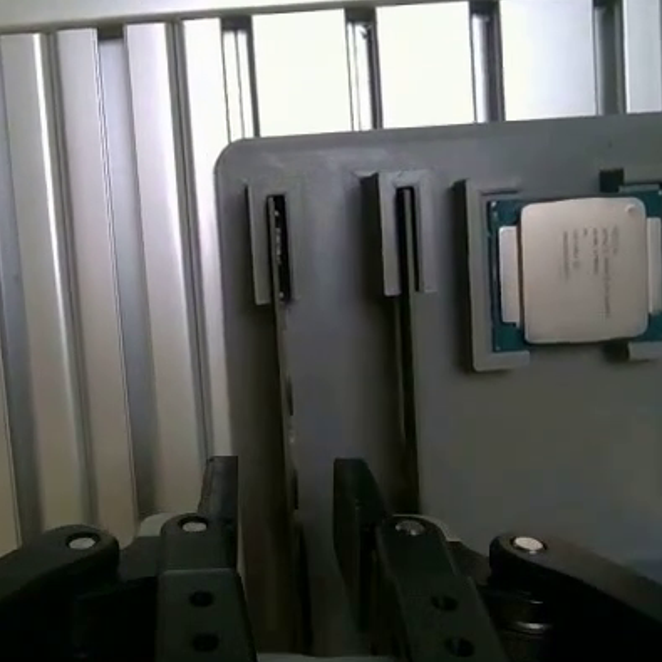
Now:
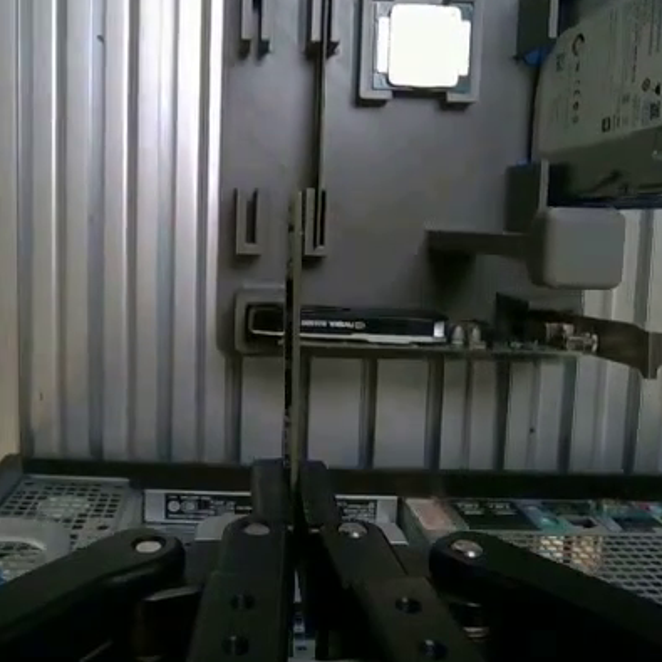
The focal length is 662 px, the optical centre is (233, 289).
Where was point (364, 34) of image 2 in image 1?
[472, 253]
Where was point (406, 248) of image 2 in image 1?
hidden
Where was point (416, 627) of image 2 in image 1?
on the gripper
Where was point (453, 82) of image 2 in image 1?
[639, 330]
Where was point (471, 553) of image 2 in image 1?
on the gripper
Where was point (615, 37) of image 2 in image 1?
out of view
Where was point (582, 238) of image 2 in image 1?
out of view
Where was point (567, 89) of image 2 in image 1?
out of view
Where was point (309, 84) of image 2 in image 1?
[377, 340]
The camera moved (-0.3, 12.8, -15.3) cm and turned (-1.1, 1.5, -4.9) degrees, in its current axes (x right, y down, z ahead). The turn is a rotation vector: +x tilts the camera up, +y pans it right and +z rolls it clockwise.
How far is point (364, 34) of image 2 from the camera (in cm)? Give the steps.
In image 1: (472, 253)
Lens distortion: small
With the camera's turn undone = (472, 253) rotated by (1.1, -1.5, 4.9) degrees = (456, 260)
Parallax in y = 260 - 34 = 226 px
Pixels from centre = 260 - 289 = -29 px
Depth = (focal length · move down - pixels from centre · move ahead) / parallax = (662 · 12.8 - (-29) · (-15.3)) / 226 = (8473.6 - 443.7) / 226 = 8029.9 / 226 = 35.5 cm
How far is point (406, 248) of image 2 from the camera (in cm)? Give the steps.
In image 1: hidden, so can't triangulate
Depth ≈ 36.9 cm
